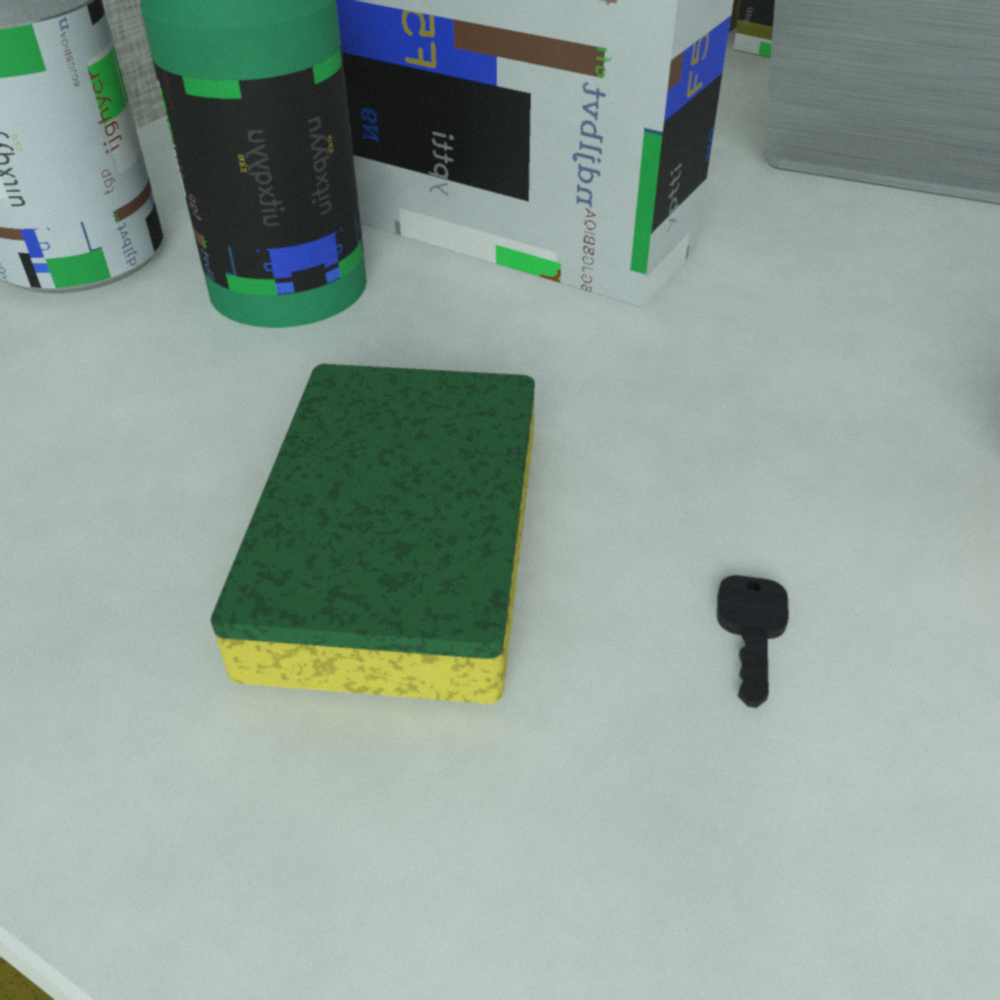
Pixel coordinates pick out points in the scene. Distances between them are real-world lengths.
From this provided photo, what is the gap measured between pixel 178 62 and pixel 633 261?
0.590 ft

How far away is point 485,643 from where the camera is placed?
0.779 feet

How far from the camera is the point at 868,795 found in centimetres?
23.6

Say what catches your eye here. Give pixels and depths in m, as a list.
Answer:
- sponge (386, 538): 0.264 m

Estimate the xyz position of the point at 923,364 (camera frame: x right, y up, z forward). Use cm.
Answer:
(16.1, 5.2, 36.7)

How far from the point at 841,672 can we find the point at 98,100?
1.098ft

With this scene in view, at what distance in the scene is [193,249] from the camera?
434 millimetres

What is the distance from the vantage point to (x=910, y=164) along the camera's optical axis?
0.458 meters

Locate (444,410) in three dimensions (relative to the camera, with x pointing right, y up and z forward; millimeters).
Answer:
(-18, 28, 305)

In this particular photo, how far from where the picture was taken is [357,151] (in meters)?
0.426

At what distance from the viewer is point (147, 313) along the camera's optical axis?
395 millimetres

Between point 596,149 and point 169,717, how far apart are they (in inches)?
9.91

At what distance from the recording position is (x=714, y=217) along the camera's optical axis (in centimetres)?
45.5

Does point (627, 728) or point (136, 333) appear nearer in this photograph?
point (627, 728)

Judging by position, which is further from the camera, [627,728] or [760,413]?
[760,413]

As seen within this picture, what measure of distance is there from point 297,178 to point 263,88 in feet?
0.110

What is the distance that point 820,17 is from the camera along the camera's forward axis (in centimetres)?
39.0
